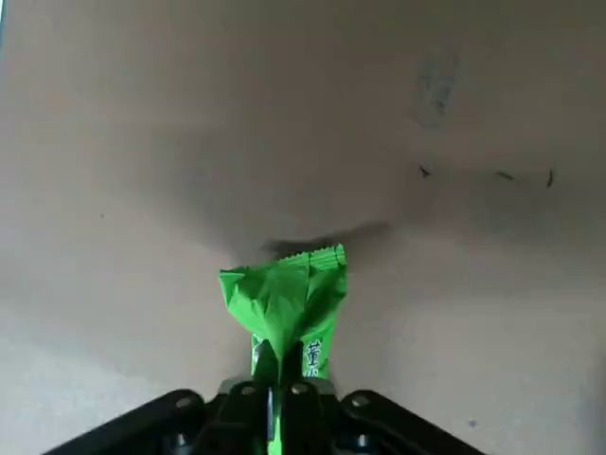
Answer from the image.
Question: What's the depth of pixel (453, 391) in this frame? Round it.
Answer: about 17 centimetres

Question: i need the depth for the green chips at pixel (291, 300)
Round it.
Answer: about 14 centimetres

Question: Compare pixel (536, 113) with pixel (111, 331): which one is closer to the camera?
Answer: pixel (536, 113)

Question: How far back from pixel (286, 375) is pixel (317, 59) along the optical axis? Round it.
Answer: about 6 centimetres

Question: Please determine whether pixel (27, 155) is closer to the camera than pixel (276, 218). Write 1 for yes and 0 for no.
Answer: 0

